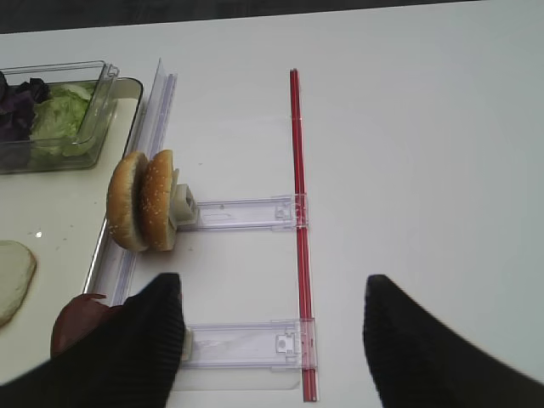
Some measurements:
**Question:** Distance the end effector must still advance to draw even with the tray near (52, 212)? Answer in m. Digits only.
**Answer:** 0.296

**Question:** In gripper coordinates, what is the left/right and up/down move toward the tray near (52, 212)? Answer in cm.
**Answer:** 22.8 to the left, then 10.6 down

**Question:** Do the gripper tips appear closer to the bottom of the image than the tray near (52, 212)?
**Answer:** yes

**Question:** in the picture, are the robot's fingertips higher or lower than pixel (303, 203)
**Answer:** lower

